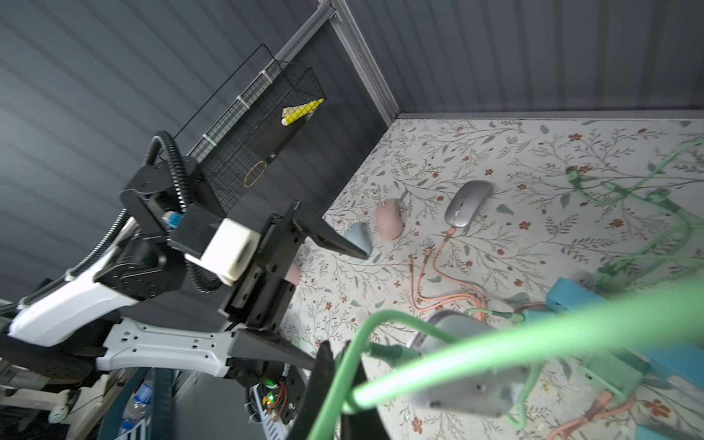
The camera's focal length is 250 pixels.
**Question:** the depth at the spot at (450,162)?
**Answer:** 61.2 cm

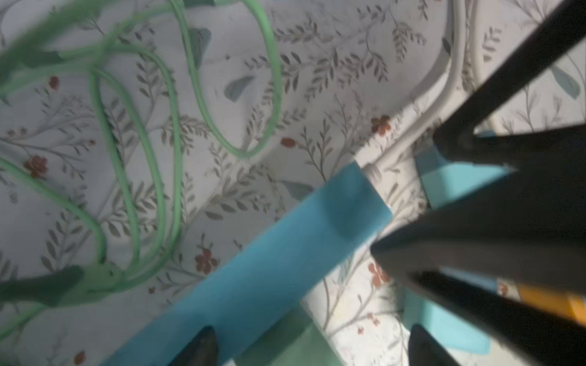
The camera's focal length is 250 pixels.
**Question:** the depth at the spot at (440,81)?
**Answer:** 17.3 cm

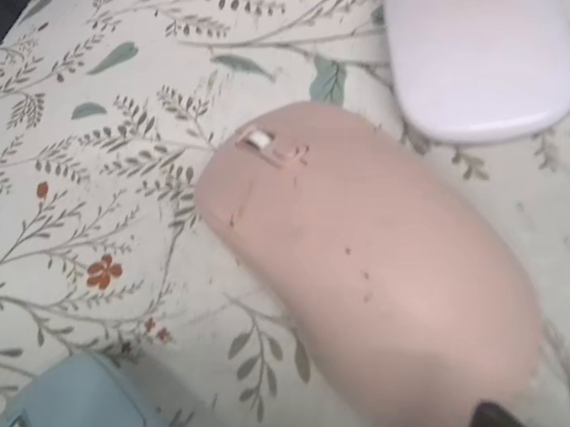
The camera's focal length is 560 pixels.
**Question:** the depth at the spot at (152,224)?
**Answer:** 21.6 cm

